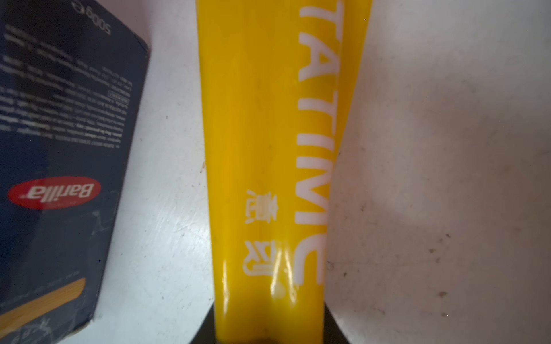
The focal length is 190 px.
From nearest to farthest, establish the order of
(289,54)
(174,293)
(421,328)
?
(289,54), (421,328), (174,293)

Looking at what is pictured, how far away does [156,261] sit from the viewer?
0.429ft

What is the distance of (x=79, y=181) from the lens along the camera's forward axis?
0.356 feet

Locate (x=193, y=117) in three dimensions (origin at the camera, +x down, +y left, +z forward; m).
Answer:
(-0.034, 0.047, 0.129)

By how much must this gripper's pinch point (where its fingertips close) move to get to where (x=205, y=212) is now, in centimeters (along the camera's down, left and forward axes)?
(-2.5, 3.7, 3.0)

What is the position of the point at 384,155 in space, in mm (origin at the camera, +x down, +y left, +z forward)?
(-8, -65, 105)

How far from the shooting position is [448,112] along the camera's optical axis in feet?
0.327

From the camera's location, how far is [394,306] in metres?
0.102

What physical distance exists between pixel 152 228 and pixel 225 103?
4.38 inches

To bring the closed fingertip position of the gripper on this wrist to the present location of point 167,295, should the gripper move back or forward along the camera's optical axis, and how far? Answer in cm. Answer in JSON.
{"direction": "forward", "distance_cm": 3.4}

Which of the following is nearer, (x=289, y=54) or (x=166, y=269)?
(x=289, y=54)

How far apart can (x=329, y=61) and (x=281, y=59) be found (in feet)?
0.050

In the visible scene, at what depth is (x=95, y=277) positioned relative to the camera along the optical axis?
0.131m

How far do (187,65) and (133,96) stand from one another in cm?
4.2

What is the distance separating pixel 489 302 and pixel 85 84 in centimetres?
22.9

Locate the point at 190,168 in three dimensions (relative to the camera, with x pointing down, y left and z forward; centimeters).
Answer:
(-0.2, 4.9, 12.8)

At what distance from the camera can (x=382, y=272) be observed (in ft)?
0.340

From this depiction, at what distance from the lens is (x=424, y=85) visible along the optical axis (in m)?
0.102

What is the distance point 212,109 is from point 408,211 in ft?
0.355

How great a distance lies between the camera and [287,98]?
59mm

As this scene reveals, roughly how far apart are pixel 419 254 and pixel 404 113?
0.230 ft

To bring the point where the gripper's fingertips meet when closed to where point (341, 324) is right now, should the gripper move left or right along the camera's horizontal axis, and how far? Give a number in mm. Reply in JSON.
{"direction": "right", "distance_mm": 44}

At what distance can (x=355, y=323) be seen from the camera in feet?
0.347

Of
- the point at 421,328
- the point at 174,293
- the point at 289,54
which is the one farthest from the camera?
the point at 174,293

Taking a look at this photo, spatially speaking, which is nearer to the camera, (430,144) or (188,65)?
(430,144)

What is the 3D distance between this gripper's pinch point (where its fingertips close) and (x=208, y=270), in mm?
46

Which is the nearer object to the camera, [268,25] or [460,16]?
[268,25]
